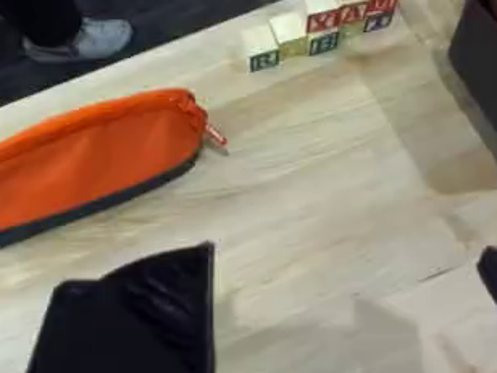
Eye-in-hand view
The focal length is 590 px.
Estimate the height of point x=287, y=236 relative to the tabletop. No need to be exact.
About 0 cm
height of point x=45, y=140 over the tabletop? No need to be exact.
About 9 cm
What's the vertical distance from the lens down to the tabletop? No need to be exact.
About 51 cm
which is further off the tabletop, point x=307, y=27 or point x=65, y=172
Point x=65, y=172
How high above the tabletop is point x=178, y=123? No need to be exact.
About 7 cm
